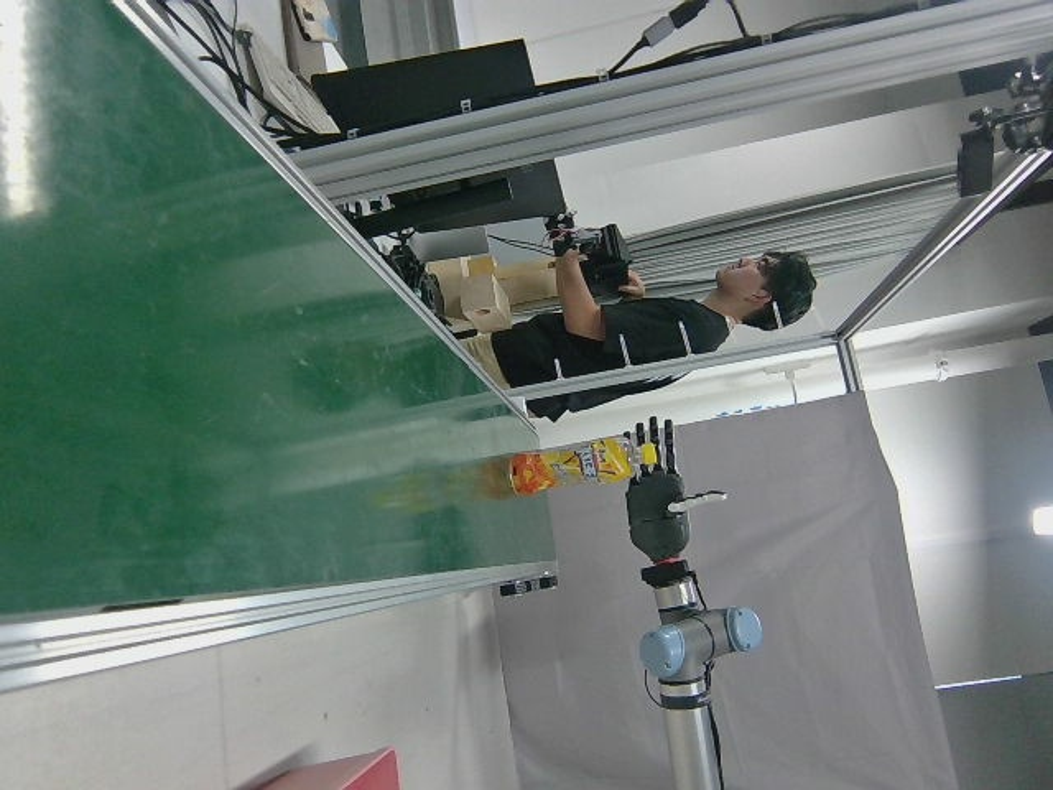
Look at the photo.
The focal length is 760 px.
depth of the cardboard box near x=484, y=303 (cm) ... 201.8
